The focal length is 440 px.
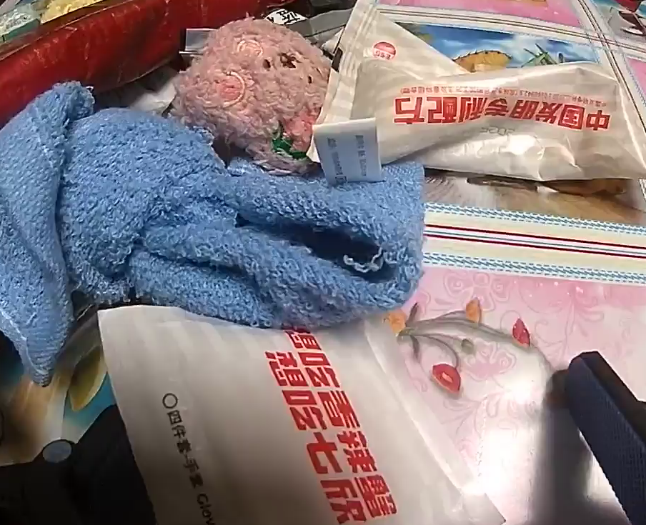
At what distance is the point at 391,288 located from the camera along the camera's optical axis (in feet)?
0.29

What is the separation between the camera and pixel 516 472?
95 millimetres

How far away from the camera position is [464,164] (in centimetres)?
14.1

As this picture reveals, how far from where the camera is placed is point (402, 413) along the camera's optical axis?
0.10 m

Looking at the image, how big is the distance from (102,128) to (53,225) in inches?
1.12

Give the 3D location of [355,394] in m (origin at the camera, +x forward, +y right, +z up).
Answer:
(0.098, 0.007, -0.030)

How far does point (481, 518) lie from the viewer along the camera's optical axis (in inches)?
3.48

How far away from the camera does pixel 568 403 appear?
101mm

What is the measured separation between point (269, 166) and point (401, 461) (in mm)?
93

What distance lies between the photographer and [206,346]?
0.09m

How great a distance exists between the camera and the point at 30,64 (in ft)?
0.31

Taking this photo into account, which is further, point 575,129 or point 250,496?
point 575,129

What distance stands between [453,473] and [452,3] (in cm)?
24.1

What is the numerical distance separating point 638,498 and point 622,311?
2.70 inches

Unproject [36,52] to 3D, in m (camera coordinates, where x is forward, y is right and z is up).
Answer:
(0.095, -0.084, 0.056)

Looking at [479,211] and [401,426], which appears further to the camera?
[479,211]

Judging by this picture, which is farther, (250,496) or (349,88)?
(349,88)
